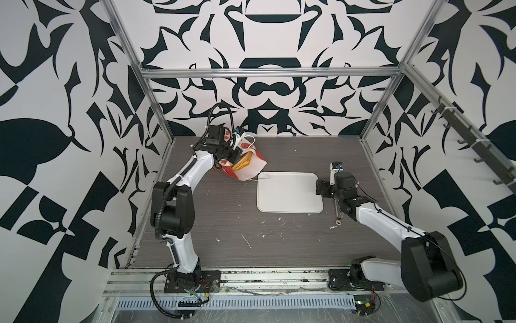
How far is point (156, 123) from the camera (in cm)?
115.4
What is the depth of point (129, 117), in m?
0.897
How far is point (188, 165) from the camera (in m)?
0.586
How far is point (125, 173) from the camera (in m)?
0.869
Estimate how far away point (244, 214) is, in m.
0.930
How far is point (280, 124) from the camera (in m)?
1.218
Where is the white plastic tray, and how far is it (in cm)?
(294, 193), 98.1 cm
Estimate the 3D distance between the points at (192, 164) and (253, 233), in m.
0.448
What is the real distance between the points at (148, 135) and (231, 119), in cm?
52.8
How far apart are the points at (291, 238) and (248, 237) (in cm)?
18.2
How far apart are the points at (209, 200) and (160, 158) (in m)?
0.447
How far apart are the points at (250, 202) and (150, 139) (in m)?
0.607
